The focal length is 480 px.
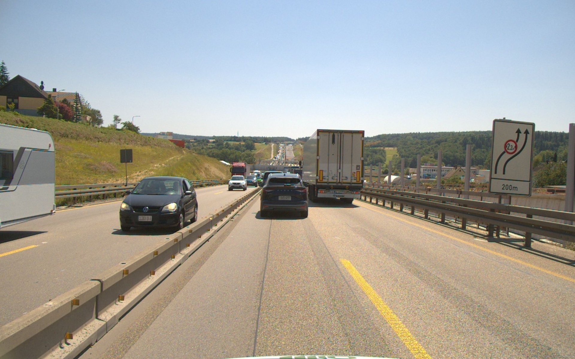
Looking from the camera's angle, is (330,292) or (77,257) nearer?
(330,292)

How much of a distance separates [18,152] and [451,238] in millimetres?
10705

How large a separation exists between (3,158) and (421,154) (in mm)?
32035

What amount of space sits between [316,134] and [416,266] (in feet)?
58.6

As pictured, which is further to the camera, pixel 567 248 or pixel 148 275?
pixel 567 248

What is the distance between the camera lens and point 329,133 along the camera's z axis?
26007 millimetres

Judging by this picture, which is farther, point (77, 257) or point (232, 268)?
point (77, 257)

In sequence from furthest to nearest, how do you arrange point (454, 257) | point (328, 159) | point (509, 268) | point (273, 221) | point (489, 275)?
point (328, 159) > point (273, 221) > point (454, 257) > point (509, 268) > point (489, 275)

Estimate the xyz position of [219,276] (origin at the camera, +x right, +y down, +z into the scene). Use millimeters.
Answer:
(-1096, 1451, 7342)

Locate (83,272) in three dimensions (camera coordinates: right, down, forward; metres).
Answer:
(-3.25, 1.42, 7.51)

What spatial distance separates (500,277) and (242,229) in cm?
786

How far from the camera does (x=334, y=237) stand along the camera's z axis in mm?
12394

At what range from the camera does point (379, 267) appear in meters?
8.43

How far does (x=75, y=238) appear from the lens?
11.5m

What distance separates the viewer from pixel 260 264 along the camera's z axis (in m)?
8.52

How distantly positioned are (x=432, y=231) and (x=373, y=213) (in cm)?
646

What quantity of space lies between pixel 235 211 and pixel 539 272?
41.0ft

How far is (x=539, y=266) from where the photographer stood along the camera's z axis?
869 centimetres

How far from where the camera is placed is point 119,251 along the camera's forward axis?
9.65 meters

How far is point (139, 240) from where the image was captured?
37.2 feet

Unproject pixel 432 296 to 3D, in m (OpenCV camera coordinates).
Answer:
(1.81, 1.49, 6.27)

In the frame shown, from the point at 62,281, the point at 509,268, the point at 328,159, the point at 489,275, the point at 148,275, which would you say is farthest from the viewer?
the point at 328,159

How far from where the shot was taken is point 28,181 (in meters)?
11.6
